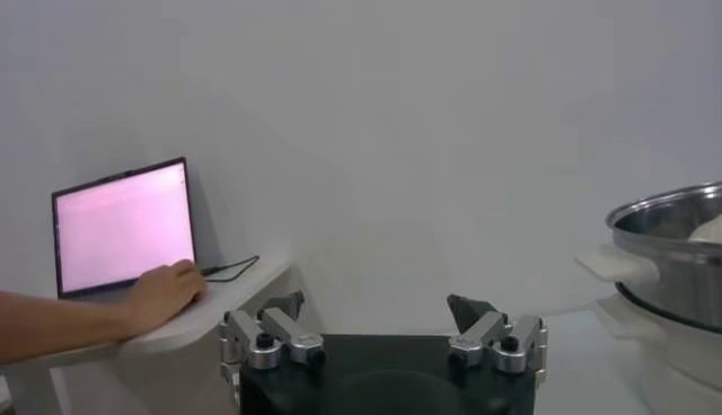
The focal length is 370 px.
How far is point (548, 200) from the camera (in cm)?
64.8
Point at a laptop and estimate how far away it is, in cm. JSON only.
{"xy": [121, 215], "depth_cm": 77.5}
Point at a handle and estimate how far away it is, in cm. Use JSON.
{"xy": [615, 265], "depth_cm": 35.0}
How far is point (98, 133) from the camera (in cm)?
81.7
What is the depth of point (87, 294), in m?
0.782
